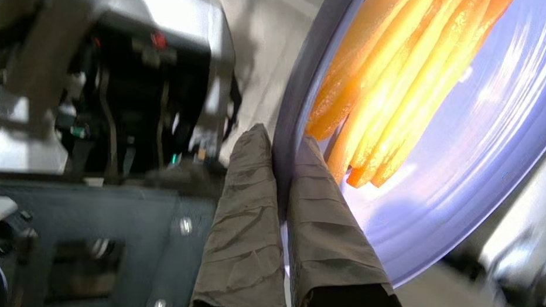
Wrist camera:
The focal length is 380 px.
I need to know: is the spot at pixel (407, 224) nearer the camera than the fries @ (409, 52) is? No
I need to know: is the spot at pixel (393, 258) nearer the camera than the spot at pixel (105, 113) is? Yes
I need to know: is the spot at pixel (500, 125) nearer the camera than the spot at pixel (14, 57) is? Yes
I need to know: is the spot at pixel (380, 79) nearer the camera than the spot at pixel (375, 227) is? Yes
Next, the distance between the spot at pixel (407, 224) and the fries @ (409, 52). (Unit: cm) Roughly is fine. 11 centimetres
